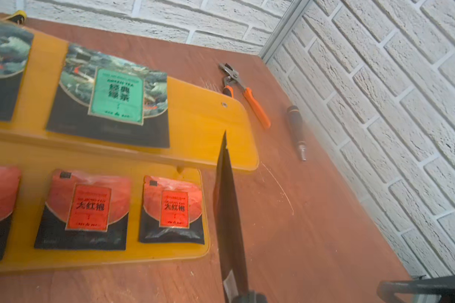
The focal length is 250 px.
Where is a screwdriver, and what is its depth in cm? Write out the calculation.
Position in the image: (293, 112)
Opposite edges: (292, 105), (303, 161)
Apparent size = sqrt((303 - 292)**2 + (161 - 105)**2) = 57 px
True size ~ 14.4 cm
Distance = focal length * true size / apparent size = 250 * 14.4 / 57 = 63.2 cm
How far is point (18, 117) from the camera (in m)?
0.158
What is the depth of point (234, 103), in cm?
30.1
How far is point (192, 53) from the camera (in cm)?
57.4
